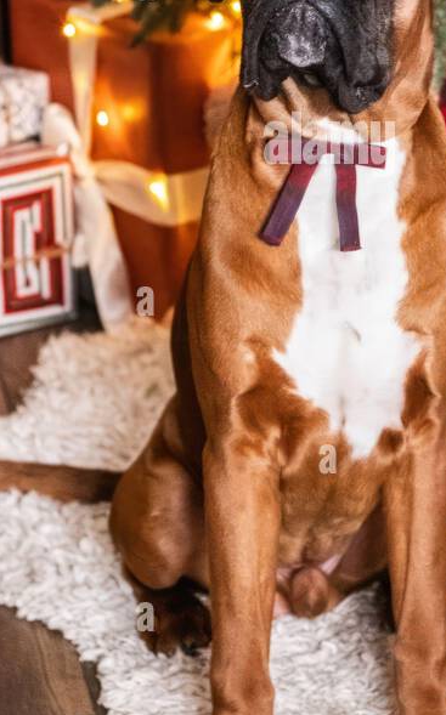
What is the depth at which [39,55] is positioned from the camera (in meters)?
4.28

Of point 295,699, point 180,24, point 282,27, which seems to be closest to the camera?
point 282,27

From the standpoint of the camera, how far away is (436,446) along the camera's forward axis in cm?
249

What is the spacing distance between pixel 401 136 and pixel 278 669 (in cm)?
83

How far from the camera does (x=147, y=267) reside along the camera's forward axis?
4.08 metres

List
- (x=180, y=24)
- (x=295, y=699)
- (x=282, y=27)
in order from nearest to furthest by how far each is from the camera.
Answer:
1. (x=282, y=27)
2. (x=295, y=699)
3. (x=180, y=24)

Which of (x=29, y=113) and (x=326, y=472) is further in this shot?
(x=29, y=113)

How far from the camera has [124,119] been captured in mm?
4026

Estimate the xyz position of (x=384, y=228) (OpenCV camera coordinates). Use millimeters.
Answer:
(197, -156, 2394)

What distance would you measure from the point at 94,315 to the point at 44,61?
0.57 m

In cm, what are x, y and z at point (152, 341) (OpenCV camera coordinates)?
(-14, -3, 395)

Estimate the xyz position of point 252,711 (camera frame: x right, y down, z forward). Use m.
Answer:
(0.04, 0.43, 2.43)

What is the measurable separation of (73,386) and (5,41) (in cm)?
113

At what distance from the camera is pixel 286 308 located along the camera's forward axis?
2397mm

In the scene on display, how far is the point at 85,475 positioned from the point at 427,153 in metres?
0.97

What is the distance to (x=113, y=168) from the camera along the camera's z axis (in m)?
4.05

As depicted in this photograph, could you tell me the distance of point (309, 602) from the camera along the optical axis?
279 cm

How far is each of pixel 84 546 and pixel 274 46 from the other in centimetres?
110

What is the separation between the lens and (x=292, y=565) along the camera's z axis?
2.75m

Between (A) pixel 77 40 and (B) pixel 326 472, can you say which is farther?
(A) pixel 77 40

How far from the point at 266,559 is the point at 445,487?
0.82 feet

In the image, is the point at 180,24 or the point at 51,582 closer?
the point at 51,582

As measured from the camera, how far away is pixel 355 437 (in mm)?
2467
